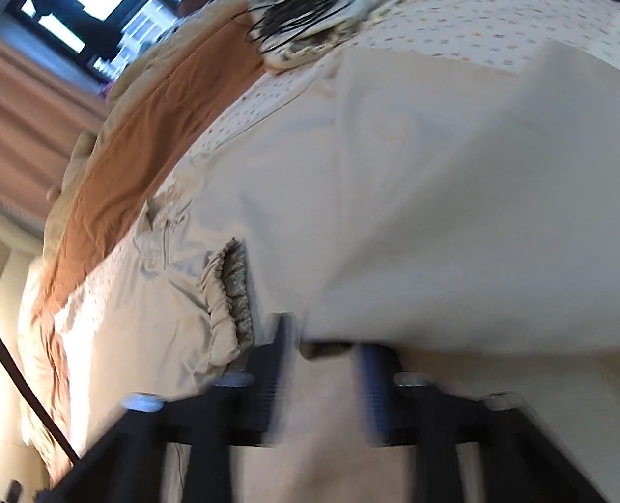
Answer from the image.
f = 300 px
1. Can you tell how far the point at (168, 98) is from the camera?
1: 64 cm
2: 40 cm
1
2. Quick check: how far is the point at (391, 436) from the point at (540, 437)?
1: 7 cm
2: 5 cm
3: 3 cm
3
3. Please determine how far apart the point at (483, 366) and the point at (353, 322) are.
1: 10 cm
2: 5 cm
2
